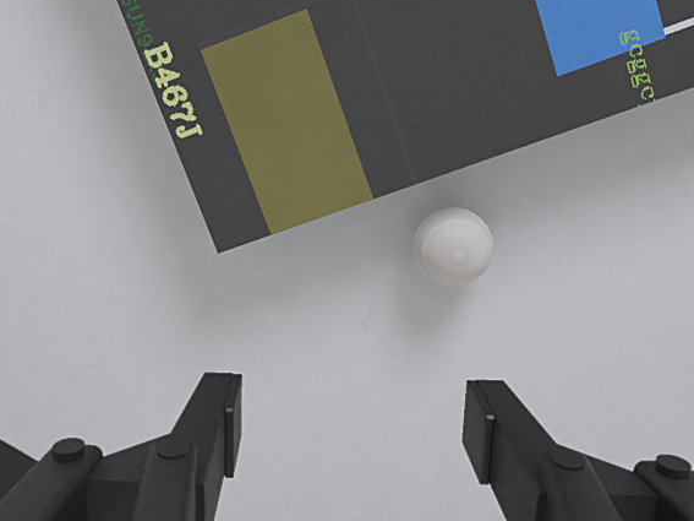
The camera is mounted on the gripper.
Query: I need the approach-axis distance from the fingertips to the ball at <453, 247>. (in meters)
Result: 0.085 m
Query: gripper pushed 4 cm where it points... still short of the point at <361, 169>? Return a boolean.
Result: True
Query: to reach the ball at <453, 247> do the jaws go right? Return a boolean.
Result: True
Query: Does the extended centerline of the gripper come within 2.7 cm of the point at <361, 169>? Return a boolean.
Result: False
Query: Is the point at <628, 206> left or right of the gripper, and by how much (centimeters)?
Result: Right by 10.0 cm
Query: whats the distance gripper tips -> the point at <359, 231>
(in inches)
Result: 4.4 in
